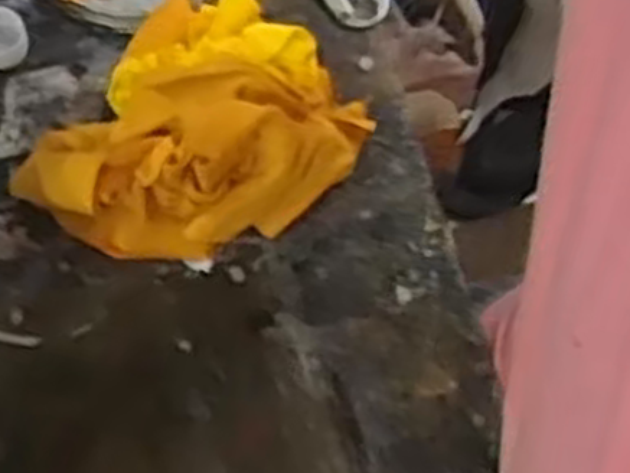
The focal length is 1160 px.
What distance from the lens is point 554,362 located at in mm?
371

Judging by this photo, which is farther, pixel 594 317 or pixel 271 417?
pixel 271 417

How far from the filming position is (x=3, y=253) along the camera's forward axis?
1.875 ft

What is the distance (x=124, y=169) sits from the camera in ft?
1.742

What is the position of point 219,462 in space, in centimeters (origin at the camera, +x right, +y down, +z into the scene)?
(-4.4, 10.4, 54.0)

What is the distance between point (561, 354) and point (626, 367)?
0.037m

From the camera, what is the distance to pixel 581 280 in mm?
346

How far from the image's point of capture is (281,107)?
0.545 meters

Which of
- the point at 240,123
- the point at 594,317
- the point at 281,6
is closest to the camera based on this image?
the point at 594,317

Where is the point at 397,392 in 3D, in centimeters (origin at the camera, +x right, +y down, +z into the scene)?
(3.9, 7.4, 55.0)

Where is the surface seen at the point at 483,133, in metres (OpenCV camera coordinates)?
(0.209, -0.127, 1.420)

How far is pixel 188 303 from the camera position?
56.3 cm

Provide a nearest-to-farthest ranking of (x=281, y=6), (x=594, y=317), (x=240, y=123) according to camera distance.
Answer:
(x=594, y=317) < (x=240, y=123) < (x=281, y=6)

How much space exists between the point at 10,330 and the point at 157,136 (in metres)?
0.118

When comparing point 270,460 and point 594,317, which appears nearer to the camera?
point 594,317

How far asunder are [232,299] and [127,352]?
0.056 m

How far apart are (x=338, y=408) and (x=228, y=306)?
7.2 centimetres

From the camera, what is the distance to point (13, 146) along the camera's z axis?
1.919 ft

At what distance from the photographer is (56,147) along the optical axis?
557mm

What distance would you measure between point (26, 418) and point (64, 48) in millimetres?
190

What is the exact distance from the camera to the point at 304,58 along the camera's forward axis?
1.843 ft
